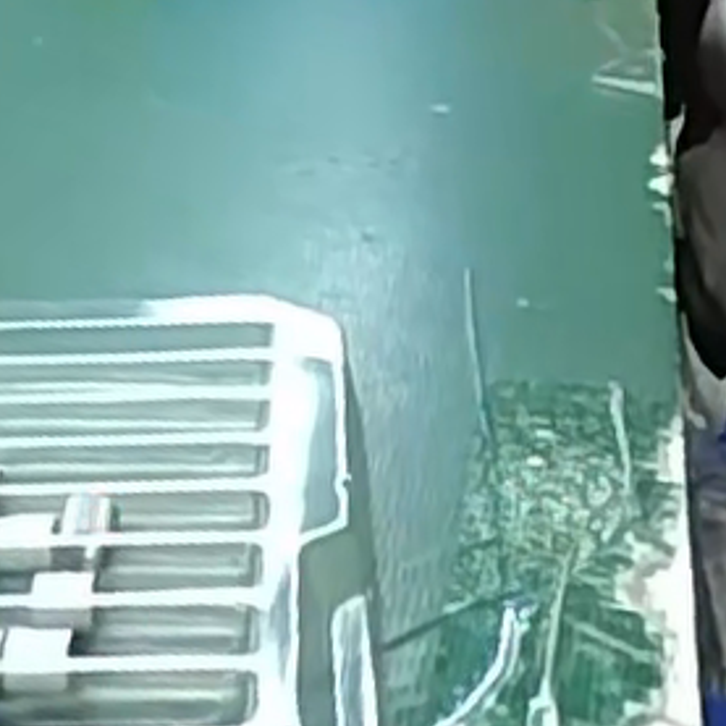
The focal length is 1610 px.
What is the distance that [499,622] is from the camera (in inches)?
9.84

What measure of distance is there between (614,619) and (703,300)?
0.676 meters

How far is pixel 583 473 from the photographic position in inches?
11.32

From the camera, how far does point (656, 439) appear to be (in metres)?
0.299

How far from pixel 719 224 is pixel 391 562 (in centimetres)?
67.4

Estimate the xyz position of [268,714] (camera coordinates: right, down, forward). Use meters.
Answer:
(-0.012, 0.044, 0.209)

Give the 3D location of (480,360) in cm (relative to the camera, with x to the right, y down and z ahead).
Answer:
(2.3, -0.1, 32.3)

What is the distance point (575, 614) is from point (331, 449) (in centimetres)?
4.6

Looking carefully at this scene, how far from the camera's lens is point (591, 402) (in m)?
0.309

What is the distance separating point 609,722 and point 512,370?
10.4 cm

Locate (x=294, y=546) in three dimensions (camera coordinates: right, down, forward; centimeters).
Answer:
(-1.0, 2.7, 24.0)

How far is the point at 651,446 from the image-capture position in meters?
0.298

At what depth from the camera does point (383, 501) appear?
0.279 meters

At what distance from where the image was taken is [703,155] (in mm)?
952

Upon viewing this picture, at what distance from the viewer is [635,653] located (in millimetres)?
242

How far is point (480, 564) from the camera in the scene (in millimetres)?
262
